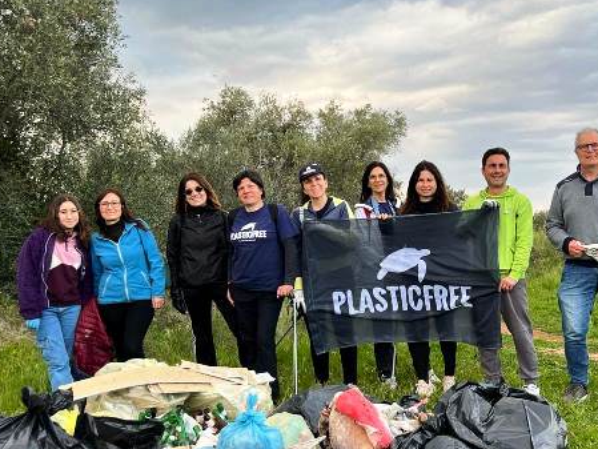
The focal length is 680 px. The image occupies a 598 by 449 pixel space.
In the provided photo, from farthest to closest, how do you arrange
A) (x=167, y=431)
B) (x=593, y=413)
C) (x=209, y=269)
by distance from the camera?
(x=209, y=269) > (x=593, y=413) > (x=167, y=431)

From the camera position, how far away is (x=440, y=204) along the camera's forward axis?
215 inches

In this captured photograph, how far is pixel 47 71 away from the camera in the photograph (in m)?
11.9

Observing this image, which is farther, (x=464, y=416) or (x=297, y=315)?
(x=297, y=315)

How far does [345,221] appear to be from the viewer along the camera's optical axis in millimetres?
5177

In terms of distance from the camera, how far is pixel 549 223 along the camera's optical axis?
5.33 metres

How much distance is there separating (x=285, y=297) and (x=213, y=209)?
971 mm

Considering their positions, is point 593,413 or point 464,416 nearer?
point 464,416

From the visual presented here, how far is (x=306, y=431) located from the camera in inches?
139

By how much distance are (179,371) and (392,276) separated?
1.75 m

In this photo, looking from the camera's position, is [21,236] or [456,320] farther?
[21,236]

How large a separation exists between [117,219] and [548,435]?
377 cm

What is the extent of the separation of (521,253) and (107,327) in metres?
3.39

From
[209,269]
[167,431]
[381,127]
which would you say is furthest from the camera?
[381,127]

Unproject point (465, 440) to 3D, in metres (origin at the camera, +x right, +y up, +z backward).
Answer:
(0.78, -1.01, -3.06)

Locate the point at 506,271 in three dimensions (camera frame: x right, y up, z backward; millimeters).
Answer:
(1613, -361, -5095)

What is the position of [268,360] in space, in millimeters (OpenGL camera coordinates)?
(-230, -1055, -5258)

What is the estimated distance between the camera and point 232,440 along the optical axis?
3.32 m

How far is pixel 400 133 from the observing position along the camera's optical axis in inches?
883

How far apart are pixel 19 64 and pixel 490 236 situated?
30.6 feet

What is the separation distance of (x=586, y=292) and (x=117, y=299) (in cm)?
374

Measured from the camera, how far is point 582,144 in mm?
5099

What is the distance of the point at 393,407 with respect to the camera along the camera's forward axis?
12.8 feet
